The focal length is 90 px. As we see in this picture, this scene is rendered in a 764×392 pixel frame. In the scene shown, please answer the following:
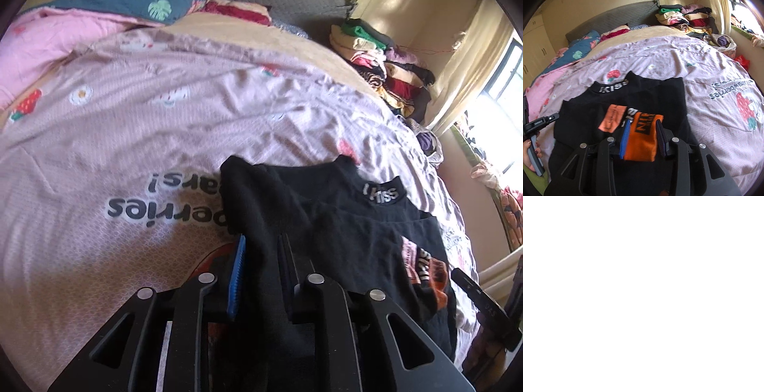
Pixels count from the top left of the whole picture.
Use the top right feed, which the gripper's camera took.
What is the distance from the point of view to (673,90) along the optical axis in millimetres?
192

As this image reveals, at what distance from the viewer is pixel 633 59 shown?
0.382 m

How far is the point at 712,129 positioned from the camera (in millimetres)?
129

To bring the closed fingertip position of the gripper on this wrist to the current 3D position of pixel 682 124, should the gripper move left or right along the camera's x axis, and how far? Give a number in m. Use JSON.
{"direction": "right", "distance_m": 0.064}

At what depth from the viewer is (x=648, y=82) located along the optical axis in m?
0.243

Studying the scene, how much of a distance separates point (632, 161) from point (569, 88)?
1.461 feet

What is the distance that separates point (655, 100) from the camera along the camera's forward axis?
196 millimetres

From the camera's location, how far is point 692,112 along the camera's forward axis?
167 mm

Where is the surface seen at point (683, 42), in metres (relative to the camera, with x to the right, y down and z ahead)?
(0.234, -0.327, 0.425)

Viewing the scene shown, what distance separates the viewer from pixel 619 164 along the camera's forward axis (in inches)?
4.95

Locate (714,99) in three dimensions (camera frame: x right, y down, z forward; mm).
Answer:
(168, 1, 170)

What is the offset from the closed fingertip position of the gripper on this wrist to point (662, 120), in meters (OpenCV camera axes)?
(0.035, 0.002, 0.033)

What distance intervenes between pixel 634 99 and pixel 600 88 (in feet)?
0.412

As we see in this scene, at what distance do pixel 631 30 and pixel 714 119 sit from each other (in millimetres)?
1669

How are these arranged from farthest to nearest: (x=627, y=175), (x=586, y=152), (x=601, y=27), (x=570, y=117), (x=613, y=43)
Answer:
(x=601, y=27), (x=613, y=43), (x=570, y=117), (x=627, y=175), (x=586, y=152)

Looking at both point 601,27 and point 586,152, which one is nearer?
point 586,152

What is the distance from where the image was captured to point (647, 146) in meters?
0.130

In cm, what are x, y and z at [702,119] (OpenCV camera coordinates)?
(11.7, 4.0, 15.0)

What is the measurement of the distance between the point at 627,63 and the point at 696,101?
30.5 centimetres

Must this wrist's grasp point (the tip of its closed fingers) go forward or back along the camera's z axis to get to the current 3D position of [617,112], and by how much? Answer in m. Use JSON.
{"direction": "forward", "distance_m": 0.063}

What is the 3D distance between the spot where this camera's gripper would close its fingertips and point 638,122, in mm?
34

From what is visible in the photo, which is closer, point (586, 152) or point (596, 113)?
point (586, 152)

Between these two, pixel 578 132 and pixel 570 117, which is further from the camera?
pixel 570 117

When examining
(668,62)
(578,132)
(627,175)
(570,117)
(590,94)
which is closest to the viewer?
(627,175)

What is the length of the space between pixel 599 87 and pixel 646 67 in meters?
0.176

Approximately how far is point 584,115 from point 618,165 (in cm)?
15.1

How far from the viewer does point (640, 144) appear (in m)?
0.136
